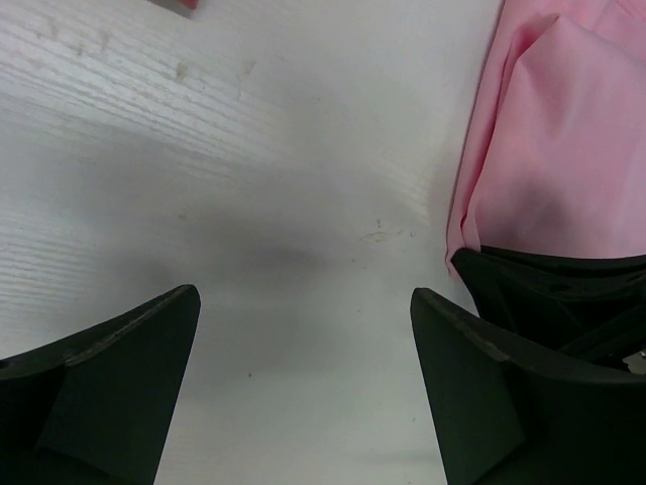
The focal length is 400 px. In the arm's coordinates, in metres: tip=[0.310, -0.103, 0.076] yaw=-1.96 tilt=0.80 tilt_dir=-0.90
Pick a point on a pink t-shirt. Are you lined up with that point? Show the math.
Pink t-shirt: at (552, 174)
Spot straight below the gripper: (257, 261)
Error right in the picture ≈ 0.196 m
Error up in the picture ≈ 0.042 m
Picture right, in the arm's axes = (cos(yaw), sin(yaw)) = (cos(-1.96), sin(-1.96)) = (-0.379, -0.925)
Picture up, in the arm's axes = (-sin(yaw), cos(yaw)) = (0.925, -0.379)
Move = error right × picture right + error up × picture up = 0.196 × (-0.379, -0.925) + 0.042 × (0.925, -0.379) = (-0.035, -0.197) m
Goal = tip + move = (0.310, -0.103) + (-0.035, -0.197) = (0.275, -0.300) m
Length of the move = √((-0.035)² + (-0.197)²) = 0.200 m
Lined up (within 0.02 m)? 0.200 ≥ 0.02, so no
